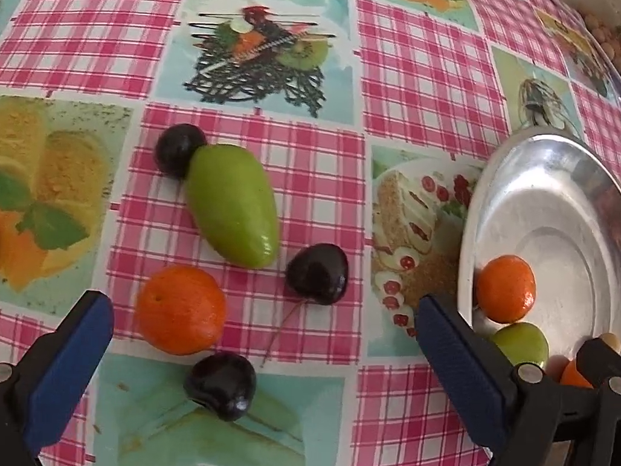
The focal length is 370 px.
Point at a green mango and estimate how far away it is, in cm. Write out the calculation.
Position in the image: (228, 188)
Edge pixels: (215, 144), (248, 267)
Apparent size = √((248 - 215)² + (267 - 144)²) = 127 px
True size ≈ 5.3 cm
Depth = focal length × true size / apparent size = 370 × 5.3 / 127 = 15.4 cm
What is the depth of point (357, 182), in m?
0.192
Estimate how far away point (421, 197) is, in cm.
19.5
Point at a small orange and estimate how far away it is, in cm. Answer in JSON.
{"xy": [180, 305], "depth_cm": 13.1}
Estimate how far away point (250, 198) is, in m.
0.147
